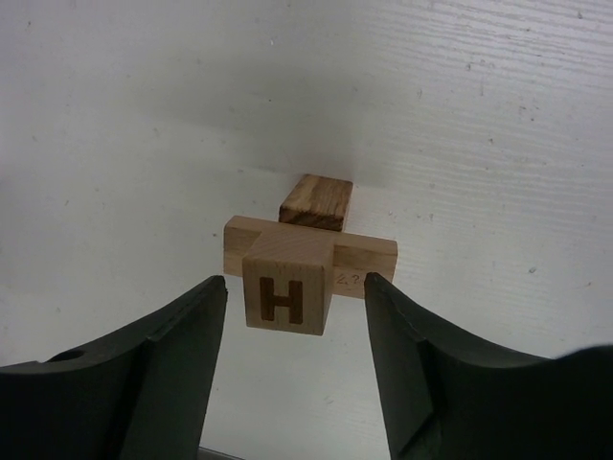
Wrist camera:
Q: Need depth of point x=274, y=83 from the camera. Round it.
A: roughly 21 centimeters
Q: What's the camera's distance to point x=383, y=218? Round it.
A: roughly 22 centimeters
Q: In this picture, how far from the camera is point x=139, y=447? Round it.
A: roughly 7 centimeters
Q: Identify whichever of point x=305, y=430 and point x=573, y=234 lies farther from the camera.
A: point x=305, y=430
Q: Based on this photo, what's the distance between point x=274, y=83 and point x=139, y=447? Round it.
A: roughly 18 centimeters
